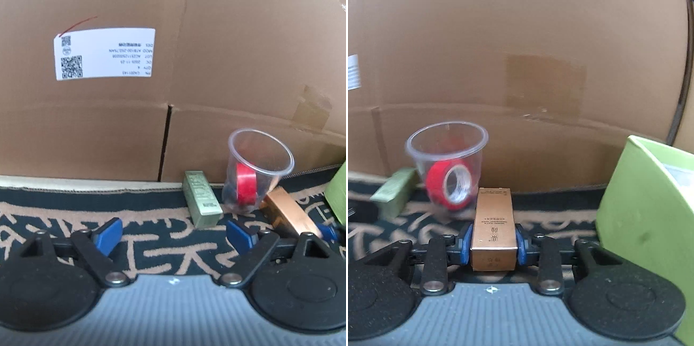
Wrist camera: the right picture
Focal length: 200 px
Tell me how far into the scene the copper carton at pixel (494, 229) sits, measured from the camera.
It's 12.5 cm away.
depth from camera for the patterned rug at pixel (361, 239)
It's about 14.3 cm away.
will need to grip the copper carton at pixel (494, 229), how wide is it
Maybe 2.7 cm.
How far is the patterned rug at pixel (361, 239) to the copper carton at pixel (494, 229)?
Around 12.1 cm.
